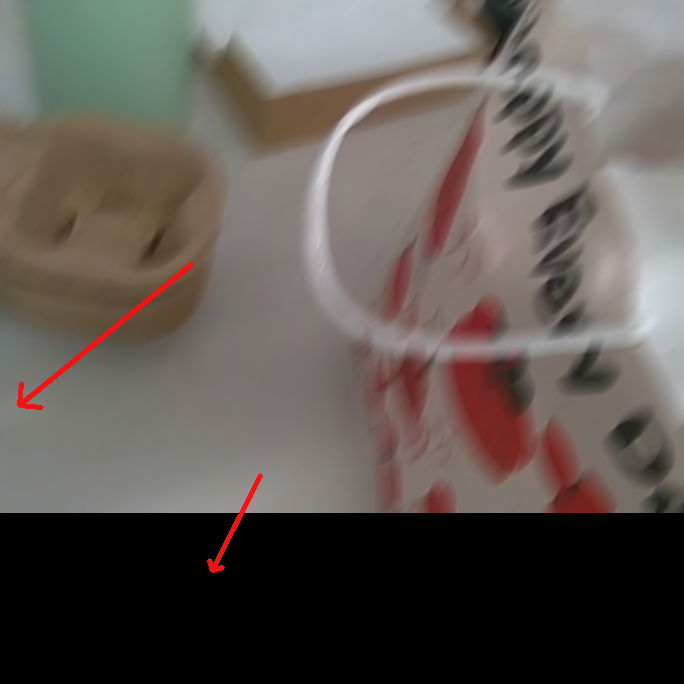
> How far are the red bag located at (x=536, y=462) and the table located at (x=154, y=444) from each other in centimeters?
From the red bag located at (x=536, y=462) to the table located at (x=154, y=444) it is 23.8 centimeters.
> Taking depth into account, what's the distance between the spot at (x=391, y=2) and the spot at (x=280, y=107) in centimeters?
The direct distance between the spot at (x=391, y=2) and the spot at (x=280, y=107) works out to 17.1 centimeters.
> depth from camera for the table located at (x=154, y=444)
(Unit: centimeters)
In this image, the depth of the table located at (x=154, y=444) is roughly 36.8 centimeters.
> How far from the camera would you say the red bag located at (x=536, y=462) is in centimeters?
The depth of the red bag located at (x=536, y=462) is 19.4 centimeters.
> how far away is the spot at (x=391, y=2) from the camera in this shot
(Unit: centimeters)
The distance between the lens and the spot at (x=391, y=2) is 58.0 centimeters.
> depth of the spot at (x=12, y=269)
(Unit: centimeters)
In camera coordinates, the spot at (x=12, y=269) has a depth of 32.4 centimeters.
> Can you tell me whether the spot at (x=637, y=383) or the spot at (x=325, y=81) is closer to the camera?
Between the spot at (x=325, y=81) and the spot at (x=637, y=383), the nearer to the camera turns out to be the spot at (x=637, y=383).
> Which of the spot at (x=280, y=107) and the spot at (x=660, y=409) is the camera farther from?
Between the spot at (x=280, y=107) and the spot at (x=660, y=409), the object deeper in the scene is the spot at (x=280, y=107).
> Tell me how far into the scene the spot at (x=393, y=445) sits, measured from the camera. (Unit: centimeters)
Seen from the camera, the spot at (x=393, y=445) lies at a depth of 32.4 centimeters.
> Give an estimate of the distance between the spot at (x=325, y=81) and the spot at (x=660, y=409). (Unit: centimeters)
Measured point to point, the spot at (x=325, y=81) and the spot at (x=660, y=409) are 39.3 centimeters apart.
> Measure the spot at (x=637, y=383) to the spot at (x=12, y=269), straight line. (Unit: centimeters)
The spot at (x=637, y=383) and the spot at (x=12, y=269) are 28.2 centimeters apart.
